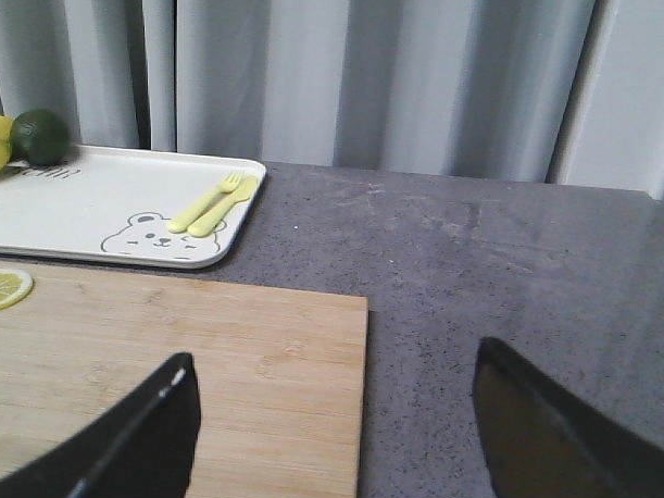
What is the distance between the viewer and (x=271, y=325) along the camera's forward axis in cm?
41.1

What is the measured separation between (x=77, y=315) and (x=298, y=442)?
0.672 feet

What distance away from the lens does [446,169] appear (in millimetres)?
757

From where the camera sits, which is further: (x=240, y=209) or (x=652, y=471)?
(x=240, y=209)

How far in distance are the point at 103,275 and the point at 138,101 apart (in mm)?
393

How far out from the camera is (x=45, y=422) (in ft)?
1.057

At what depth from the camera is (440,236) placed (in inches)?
23.34

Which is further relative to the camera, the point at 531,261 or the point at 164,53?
the point at 164,53

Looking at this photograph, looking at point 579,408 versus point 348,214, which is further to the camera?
point 348,214

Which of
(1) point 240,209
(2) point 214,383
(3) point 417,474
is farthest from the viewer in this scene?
(1) point 240,209

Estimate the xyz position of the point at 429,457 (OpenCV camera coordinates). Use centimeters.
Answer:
(6.0, 12.8, 33.5)

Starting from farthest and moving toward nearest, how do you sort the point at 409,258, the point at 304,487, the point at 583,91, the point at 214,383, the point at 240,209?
1. the point at 583,91
2. the point at 240,209
3. the point at 409,258
4. the point at 214,383
5. the point at 304,487

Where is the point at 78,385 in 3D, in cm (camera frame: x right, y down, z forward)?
(-16.3, 8.8, 34.8)

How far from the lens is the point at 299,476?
299 mm

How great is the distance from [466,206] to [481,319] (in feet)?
0.787

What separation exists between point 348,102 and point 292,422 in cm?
50.4

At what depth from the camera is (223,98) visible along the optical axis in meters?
0.752

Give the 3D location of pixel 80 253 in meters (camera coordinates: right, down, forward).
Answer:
(-0.232, 0.004, 0.497)

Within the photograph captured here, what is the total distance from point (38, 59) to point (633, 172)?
829 mm

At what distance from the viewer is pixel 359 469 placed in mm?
324

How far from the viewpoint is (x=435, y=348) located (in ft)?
1.394

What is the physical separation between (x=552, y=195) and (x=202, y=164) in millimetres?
468

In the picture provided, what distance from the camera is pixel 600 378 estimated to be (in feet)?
1.333
